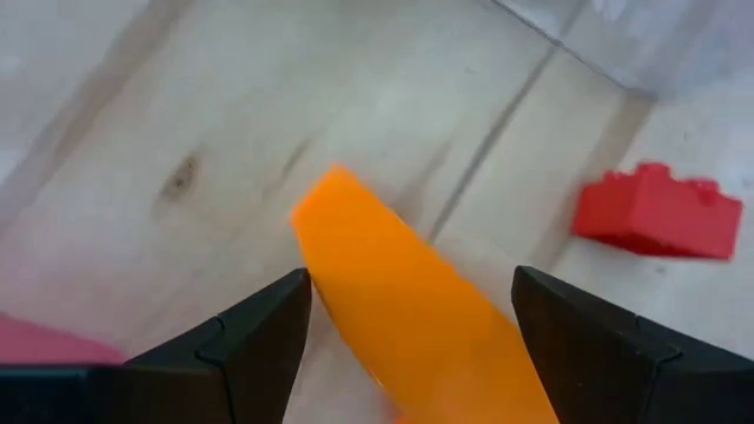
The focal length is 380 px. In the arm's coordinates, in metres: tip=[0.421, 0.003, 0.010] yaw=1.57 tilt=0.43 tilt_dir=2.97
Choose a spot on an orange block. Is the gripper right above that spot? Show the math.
Orange block: pixel (407, 300)
Where the gripper would land: (415, 282)
Offset right in the picture ≈ -0.003 m
Offset up in the picture ≈ -0.005 m
Picture right, in the arm's axes = (cos(yaw), sin(yaw)) = (cos(1.57), sin(1.57)) = (0.001, 1.000)
Picture up, in the arm's axes = (-sin(yaw), cos(yaw)) = (-1.000, 0.001)
Move = offset right × picture right + offset up × picture up = -0.003 × (0.001, 1.000) + (-0.005) × (-1.000, 0.001) = (0.005, -0.003) m
New position = tip + move = (0.421, 0.003) + (0.005, -0.003) = (0.426, 0.000) m
Length of the move = √(0.005² + (-0.003)²) = 0.006 m
Lined up (within 0.02 m)? 0.006 < 0.02, so yes
